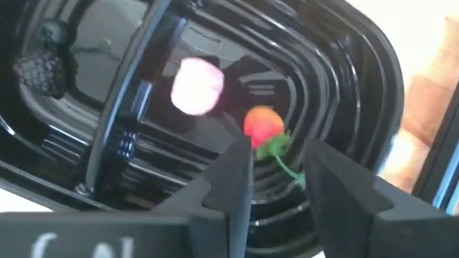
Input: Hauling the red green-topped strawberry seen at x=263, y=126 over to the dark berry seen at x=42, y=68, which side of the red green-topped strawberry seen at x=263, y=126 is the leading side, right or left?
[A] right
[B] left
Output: [B] left
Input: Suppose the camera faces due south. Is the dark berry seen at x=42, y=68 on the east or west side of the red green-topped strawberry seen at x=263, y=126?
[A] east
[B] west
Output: [A] east
